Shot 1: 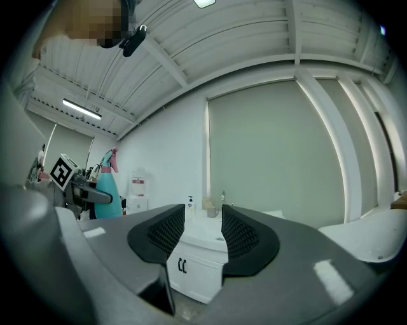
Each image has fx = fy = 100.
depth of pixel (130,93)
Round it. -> 1.6 m
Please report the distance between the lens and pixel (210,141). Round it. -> 1.3 m
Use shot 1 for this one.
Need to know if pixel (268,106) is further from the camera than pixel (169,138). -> No
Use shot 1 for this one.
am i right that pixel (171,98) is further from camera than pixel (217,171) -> Yes
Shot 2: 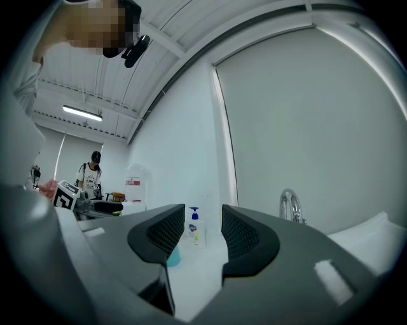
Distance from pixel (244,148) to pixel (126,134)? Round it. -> 4.2 m
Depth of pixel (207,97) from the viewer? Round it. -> 0.7 m
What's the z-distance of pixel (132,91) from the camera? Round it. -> 1.5 m
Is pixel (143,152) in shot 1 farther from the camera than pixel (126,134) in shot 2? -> No
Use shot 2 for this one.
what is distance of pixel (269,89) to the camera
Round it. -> 0.5 m
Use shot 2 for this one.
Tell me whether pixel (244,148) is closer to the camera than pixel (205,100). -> Yes
